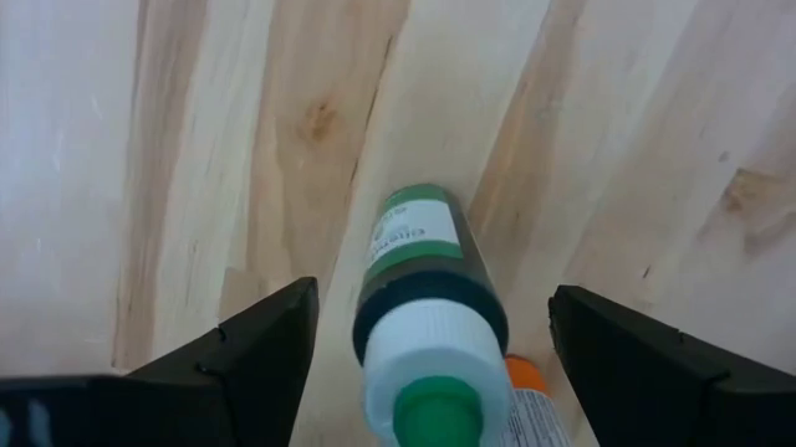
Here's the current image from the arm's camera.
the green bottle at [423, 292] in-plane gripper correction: left by 0.6 cm, up by 1.5 cm
